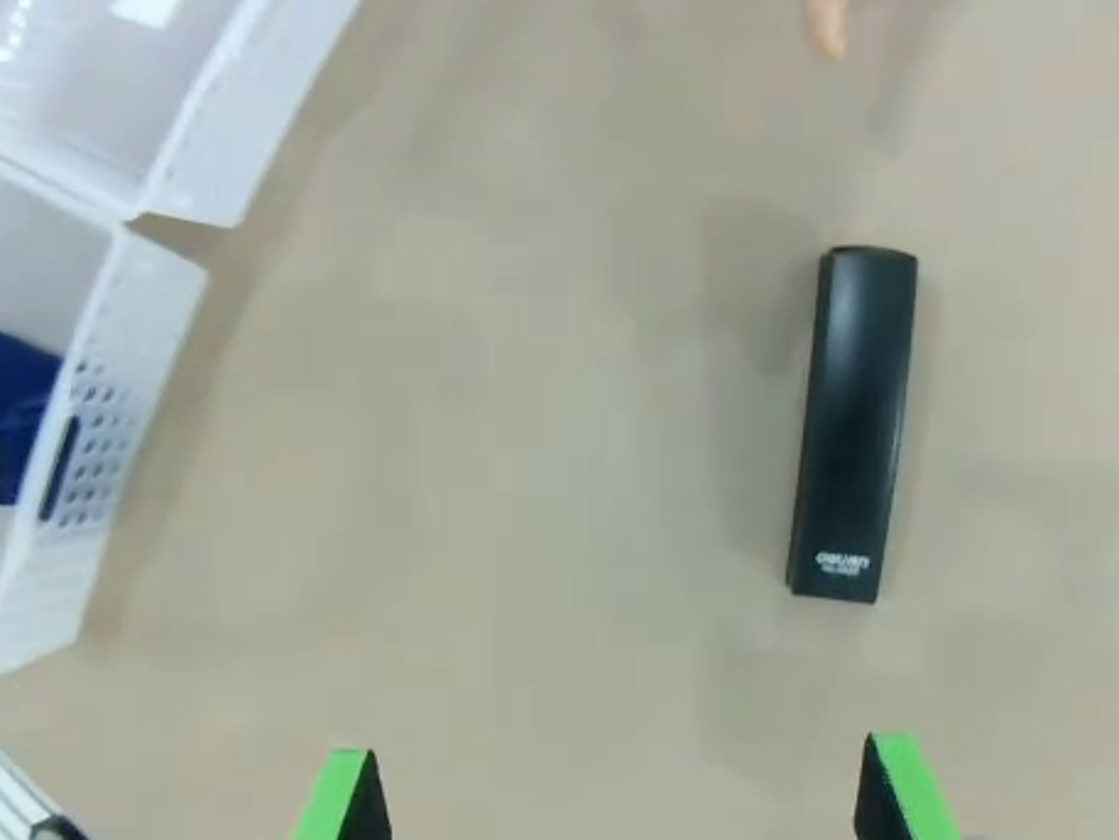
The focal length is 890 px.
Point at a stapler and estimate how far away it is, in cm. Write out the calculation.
Pixel: (853, 420)
Edges: (834, 598), (872, 248)
Span in pixels = √((872 − 834)² + (598 − 248)²) = 352 px
Real span ≈ 11.0 cm
Depth = focal length × real span / span in pixels = 890 × 11.0 / 352 = 27.8 cm
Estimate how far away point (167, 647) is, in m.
0.370
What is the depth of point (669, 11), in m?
0.312
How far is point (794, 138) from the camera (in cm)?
30.5
